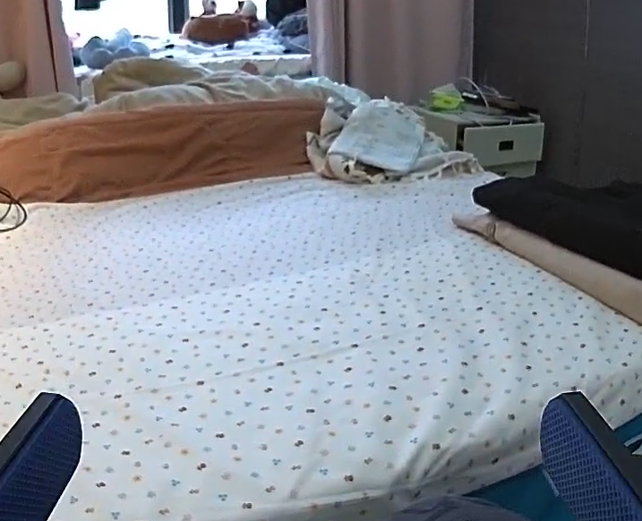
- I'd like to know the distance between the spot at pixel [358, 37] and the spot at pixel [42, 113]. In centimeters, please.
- Around 123.7cm, point to point.
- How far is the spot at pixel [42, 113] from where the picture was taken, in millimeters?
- Depth: 1452mm.
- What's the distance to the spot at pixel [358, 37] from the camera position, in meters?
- Looks like 2.056m.
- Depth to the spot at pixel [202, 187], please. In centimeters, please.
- Looks like 118.9cm.
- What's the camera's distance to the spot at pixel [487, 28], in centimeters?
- 227.2cm, roughly.
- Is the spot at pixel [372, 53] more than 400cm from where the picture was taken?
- No.
